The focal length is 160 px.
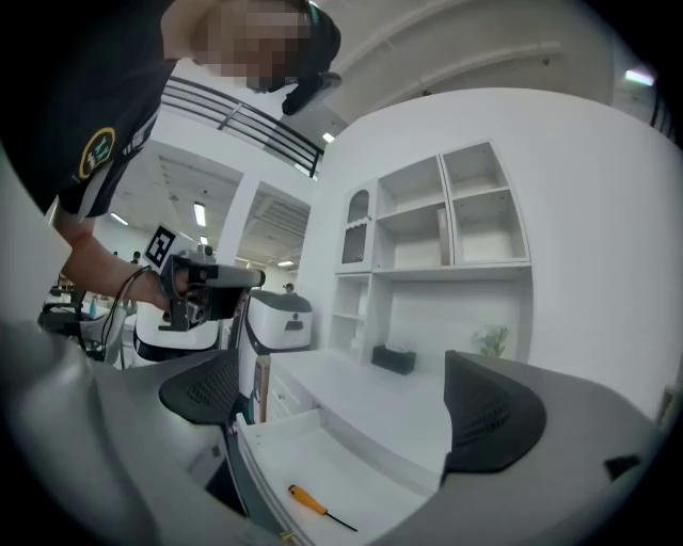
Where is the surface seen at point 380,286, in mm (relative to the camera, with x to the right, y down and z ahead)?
(222, 63, 885)

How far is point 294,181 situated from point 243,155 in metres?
0.716

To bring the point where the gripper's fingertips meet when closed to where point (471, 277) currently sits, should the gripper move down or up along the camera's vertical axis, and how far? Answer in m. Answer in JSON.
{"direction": "up", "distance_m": 0.040}

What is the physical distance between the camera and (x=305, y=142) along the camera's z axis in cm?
216.9

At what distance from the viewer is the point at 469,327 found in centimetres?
63.2

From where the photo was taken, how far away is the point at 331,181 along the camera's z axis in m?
1.885

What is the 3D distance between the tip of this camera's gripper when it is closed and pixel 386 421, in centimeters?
45.0

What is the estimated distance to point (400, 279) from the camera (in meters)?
0.923

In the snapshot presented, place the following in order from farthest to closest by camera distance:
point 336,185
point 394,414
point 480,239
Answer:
point 336,185 → point 480,239 → point 394,414

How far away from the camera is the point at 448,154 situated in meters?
0.624

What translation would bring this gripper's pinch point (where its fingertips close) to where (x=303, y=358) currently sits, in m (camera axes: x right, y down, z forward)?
(-0.186, 0.386, 0.673)

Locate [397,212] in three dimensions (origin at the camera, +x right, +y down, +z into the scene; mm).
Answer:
(301, -330, 797)

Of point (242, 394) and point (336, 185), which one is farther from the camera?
point (336, 185)

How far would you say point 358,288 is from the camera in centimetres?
115.4

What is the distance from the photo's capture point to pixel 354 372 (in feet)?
2.258

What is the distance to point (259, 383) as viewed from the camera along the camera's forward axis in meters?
0.735

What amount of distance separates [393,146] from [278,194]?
1493 mm

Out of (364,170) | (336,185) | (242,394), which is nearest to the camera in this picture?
(242,394)

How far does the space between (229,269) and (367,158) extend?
179.3 cm

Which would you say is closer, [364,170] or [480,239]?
[480,239]

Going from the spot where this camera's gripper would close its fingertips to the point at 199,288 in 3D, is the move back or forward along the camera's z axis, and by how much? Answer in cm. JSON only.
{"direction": "forward", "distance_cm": 10.0}

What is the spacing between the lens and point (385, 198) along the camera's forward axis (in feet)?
3.246

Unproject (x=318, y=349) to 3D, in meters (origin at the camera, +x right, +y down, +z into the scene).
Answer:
(-0.202, 0.680, 1.394)

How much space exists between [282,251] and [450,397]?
16.821 feet

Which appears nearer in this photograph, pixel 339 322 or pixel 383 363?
pixel 383 363

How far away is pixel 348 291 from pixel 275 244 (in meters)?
3.830

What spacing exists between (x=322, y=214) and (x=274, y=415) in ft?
6.149
